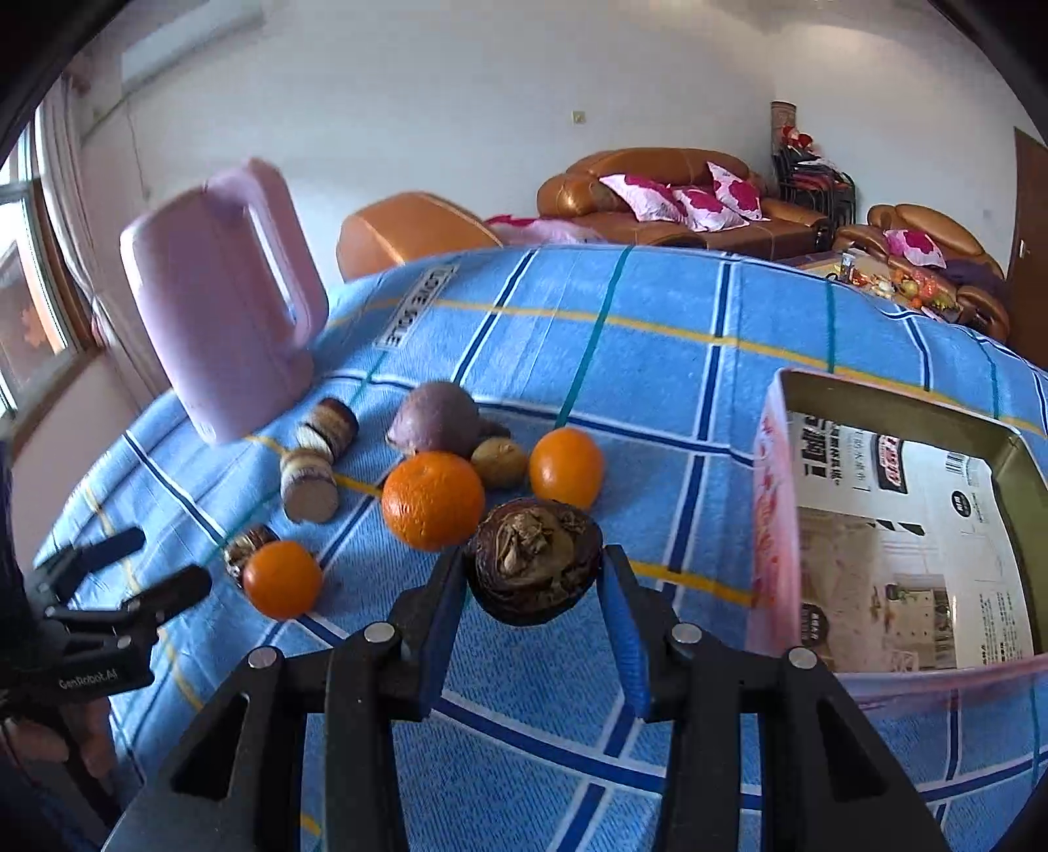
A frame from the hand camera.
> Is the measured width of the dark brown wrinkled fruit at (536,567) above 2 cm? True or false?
True
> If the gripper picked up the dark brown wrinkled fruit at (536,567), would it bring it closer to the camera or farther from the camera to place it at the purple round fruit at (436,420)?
farther
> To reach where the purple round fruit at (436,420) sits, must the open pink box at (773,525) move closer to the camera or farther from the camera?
farther
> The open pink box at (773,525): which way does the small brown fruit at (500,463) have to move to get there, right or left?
right
